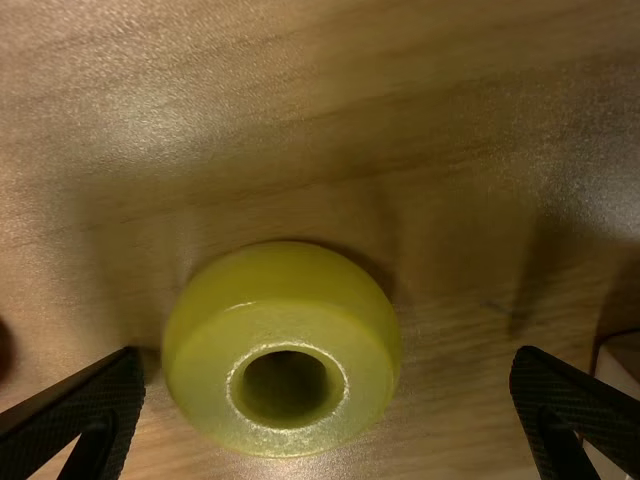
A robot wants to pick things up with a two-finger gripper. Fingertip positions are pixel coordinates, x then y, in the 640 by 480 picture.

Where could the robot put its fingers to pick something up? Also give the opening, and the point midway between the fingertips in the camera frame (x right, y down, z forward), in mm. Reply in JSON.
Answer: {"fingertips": [[123, 334], [436, 332]], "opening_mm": 69, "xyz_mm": [-8, 21, 86]}

